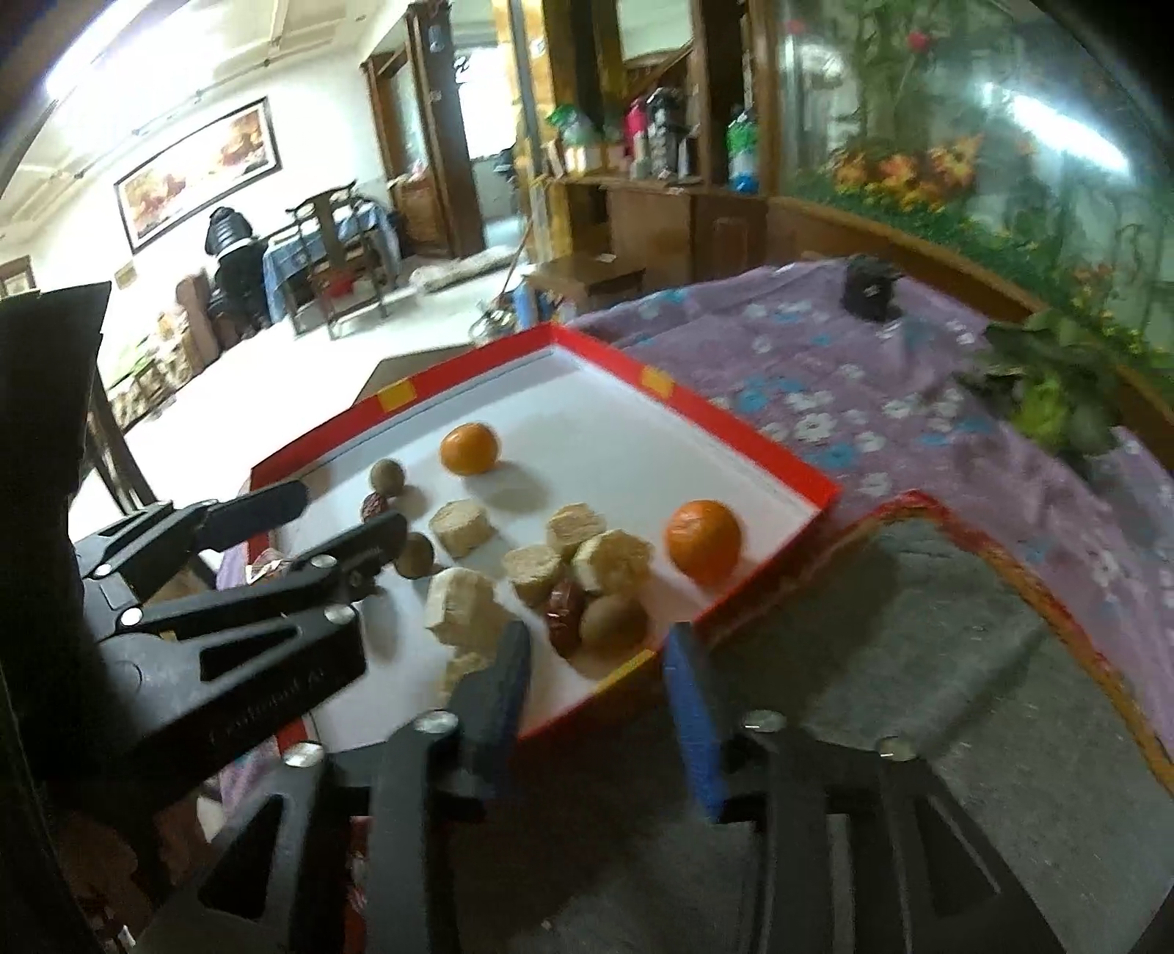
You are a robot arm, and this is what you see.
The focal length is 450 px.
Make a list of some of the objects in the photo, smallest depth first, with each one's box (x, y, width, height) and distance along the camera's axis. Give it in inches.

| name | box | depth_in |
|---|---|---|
| beige food chunk | [437, 651, 55, 56] | 6.1 |
| brown round fruit | [580, 594, 69, 59] | 6.4 |
| beige food chunk | [423, 567, 85, 88] | 6.5 |
| brown round fruit | [546, 578, 40, 80] | 6.9 |
| brown round fruit | [665, 500, 78, 86] | 6.9 |
| beige food chunk | [572, 530, 81, 64] | 7.1 |
| beige food chunk | [503, 544, 60, 63] | 7.2 |
| beige food chunk | [547, 503, 60, 57] | 7.9 |
| beige food chunk | [429, 500, 66, 58] | 8.0 |
| brown round fruit | [440, 423, 60, 53] | 9.1 |
| brown round fruit | [369, 459, 36, 39] | 9.3 |
| small black object | [842, 255, 59, 68] | 14.3 |
| wooden chair | [287, 181, 106, 158] | 84.1 |

